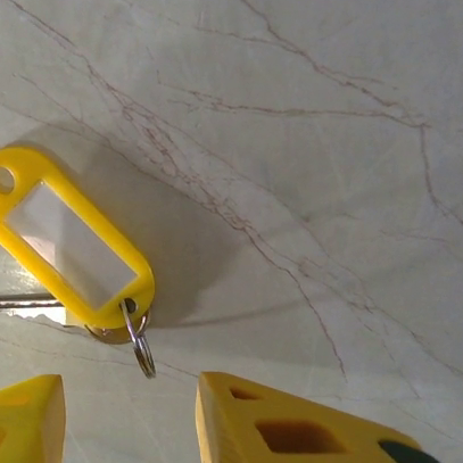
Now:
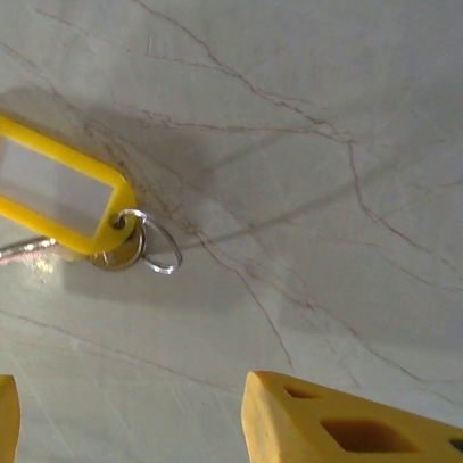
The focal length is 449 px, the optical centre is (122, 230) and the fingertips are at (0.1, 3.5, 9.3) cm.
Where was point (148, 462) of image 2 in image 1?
out of view
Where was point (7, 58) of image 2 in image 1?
[38, 32]
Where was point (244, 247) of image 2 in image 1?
[297, 243]
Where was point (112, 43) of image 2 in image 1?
[158, 15]
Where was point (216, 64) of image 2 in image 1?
[276, 38]
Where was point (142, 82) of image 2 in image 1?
[191, 59]
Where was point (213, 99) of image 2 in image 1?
[270, 78]
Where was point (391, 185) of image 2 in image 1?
out of view
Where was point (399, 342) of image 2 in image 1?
out of view
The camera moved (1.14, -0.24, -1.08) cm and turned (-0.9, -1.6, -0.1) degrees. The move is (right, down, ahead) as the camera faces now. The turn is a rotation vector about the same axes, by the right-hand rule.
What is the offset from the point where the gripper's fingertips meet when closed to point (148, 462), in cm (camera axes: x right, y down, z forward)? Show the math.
Match in image 1: out of view, so can't triangulate
Depth by eye ≈ 13.3 cm
Right of the camera = (x - centre x) · depth / focal length = (148 - 122) · 13.3 / 449 = 0.8 cm
Down from the camera = (y - centre y) · depth / focal length = (462 - 230) · 13.3 / 449 = 6.9 cm
Offset = (right, down, depth) - fingertips = (0.8, 6.9, 13.3) - (0.1, 3.5, 9.3) = (0.7, 3.4, 4.0) cm
Between the fingers? no
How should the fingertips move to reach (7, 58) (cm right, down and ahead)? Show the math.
Match in image 1: (38, 32)
Lens distortion: small
Without the rotation = (38, 32) rotated by (0.9, 1.6, 0.1) degrees = (51, 24)
Parallax in x = 51 - 7 = 44 px
Pixels from centre = 51 - 122 = -71 px
Depth = (focal length · move right - pixels from centre · move ahead) / parallax = (449 · 1.14 - (-71) · (-1.08)) / 44 = (511.86 - 76.68) / 44 = 435.18 / 44 = 9.9 cm
Right of the camera = (x - centre x) · depth / focal length = (7 - 122) · 9.9 / 449 = -2.5 cm
Down from the camera = (y - centre y) · depth / focal length = (58 - 230) · 9.9 / 449 = -3.8 cm
Offset = (right, down, depth) - fingertips = (-2.5, -3.8, 9.9) - (0.1, 3.5, 9.3) = (-2.6, -7.3, 0.6) cm
Between the fingers? no
